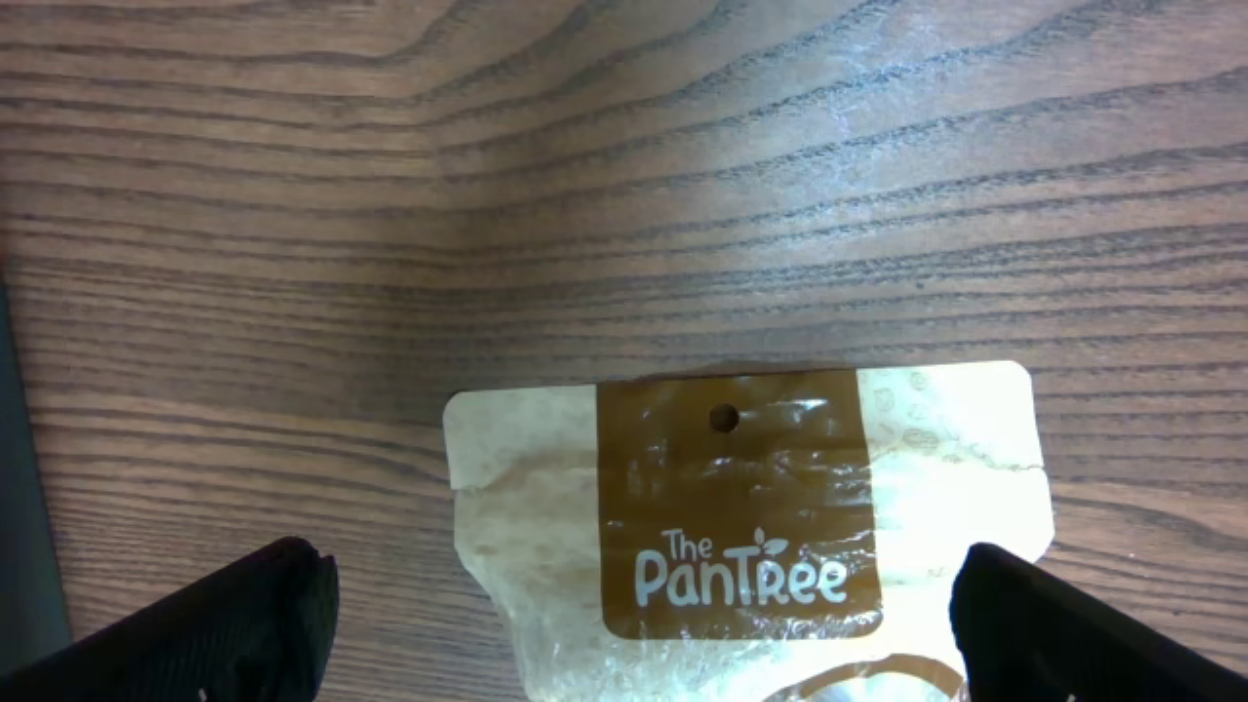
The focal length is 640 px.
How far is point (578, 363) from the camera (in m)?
0.173
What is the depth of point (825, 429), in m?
0.163
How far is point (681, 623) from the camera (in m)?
0.161
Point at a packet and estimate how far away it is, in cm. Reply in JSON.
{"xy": [722, 525], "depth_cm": 16.1}
